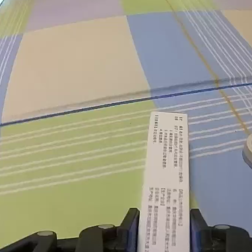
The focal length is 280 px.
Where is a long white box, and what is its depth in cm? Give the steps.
Pixel: (166, 185)
Endpoints: (141, 200), (189, 201)
Span in pixels = √((189 − 141)² + (201 − 200)²) = 48 px
Actual span ≈ 2.5 cm
Depth = focal length × actual span / span in pixels = 280 × 2.5 / 48 = 14.6 cm
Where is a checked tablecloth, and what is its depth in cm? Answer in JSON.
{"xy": [81, 67], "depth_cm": 27.9}
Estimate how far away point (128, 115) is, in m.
0.241
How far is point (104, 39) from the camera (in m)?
0.315
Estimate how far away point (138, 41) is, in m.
0.316
